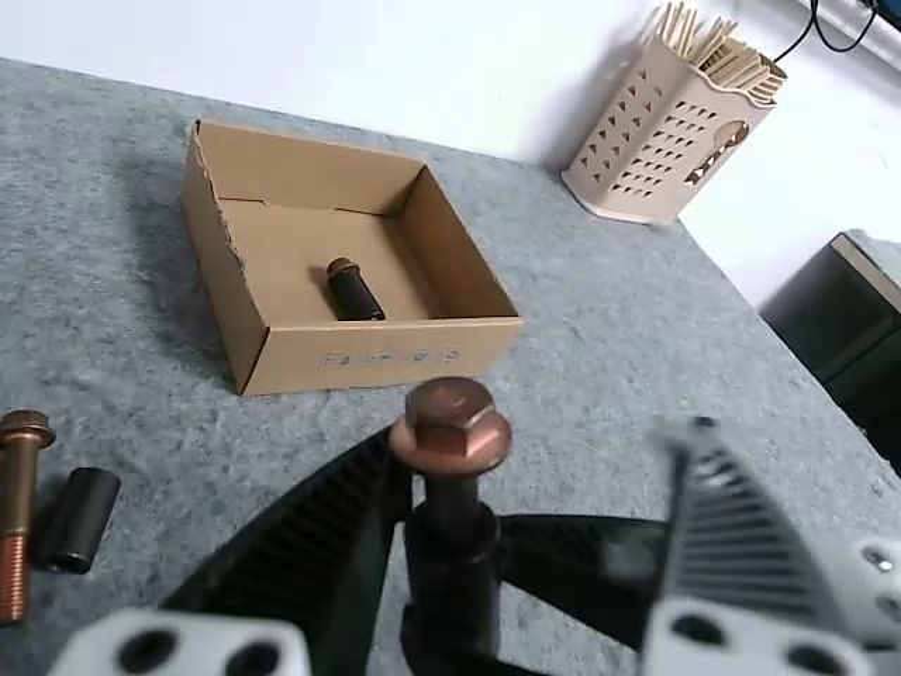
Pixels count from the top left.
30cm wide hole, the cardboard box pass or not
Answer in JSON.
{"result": true}
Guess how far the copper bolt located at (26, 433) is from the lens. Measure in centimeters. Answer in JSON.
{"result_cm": 23.1}
